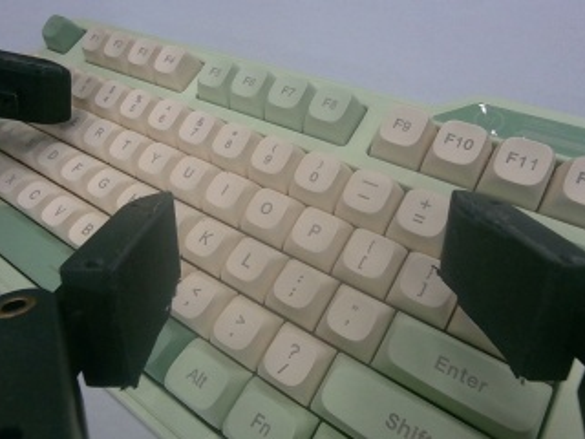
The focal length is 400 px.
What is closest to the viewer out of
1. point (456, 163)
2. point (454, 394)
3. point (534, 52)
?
point (454, 394)

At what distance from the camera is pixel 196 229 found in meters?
0.140

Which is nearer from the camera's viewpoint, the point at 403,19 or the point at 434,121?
the point at 434,121

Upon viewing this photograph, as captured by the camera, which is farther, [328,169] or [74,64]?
[74,64]

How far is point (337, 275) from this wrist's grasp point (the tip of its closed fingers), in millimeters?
17

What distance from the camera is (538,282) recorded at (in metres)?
0.067

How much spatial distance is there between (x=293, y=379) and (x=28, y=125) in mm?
185

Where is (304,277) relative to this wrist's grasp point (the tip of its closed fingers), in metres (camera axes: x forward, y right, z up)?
(0.010, -0.002, -0.011)

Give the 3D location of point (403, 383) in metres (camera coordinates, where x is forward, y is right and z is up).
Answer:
(0.106, 0.029, -0.044)

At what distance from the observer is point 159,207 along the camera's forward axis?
8.9 cm

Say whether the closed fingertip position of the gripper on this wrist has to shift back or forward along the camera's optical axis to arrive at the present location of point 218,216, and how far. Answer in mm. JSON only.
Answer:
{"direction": "forward", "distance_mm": 33}

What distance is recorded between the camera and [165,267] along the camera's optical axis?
0.090 metres

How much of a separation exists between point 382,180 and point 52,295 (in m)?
0.097

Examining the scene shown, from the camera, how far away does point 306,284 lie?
12.1 cm

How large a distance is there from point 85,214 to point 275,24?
0.166 metres

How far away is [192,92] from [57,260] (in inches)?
3.61

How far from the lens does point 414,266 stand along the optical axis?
0.382ft

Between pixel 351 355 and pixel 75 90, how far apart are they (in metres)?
0.179

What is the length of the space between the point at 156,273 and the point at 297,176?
2.61 inches

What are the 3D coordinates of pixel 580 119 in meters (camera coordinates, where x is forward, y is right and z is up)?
(0.132, 0.094, 0.033)

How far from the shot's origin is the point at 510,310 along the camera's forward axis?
0.073m

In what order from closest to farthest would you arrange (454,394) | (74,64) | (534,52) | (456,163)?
(454,394), (456,163), (534,52), (74,64)

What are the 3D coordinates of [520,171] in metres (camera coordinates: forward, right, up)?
(0.118, 0.067, 0.014)

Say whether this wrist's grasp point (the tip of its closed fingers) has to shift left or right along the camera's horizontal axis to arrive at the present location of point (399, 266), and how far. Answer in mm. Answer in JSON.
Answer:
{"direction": "right", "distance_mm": 26}

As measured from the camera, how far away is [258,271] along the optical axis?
0.127m

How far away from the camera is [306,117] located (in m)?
0.151

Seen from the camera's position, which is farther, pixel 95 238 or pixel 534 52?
pixel 534 52
